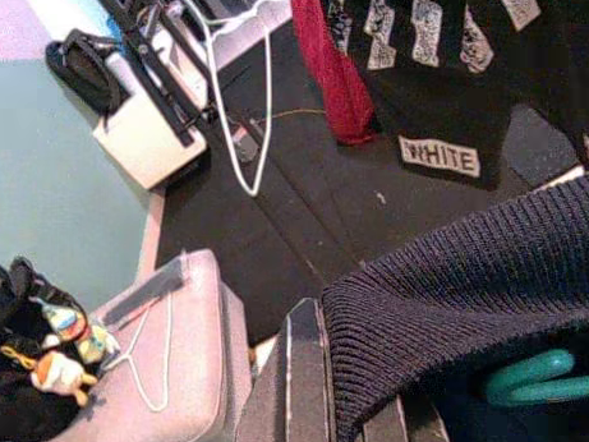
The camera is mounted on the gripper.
**Judging by depth only, is point column 431, row 32 nearer to the viewer than point column 178, row 280? Answer yes or no.**
yes

**What depth would a depth sensor at the camera report for point column 469, row 252?**
3.2 in

**Range to point column 391, row 392?**
2.6 in

**How far back from the lens is point column 359, row 335?**
2.8 in

**How far does point column 469, row 252 sit from point column 178, row 280?**
46.1 in

**Tell me if point column 381, row 290 is nearer to the camera than 7 in. Answer yes or no.**
yes

**How far is point column 512, row 249 from me, looking through this camera?**
3.1 in

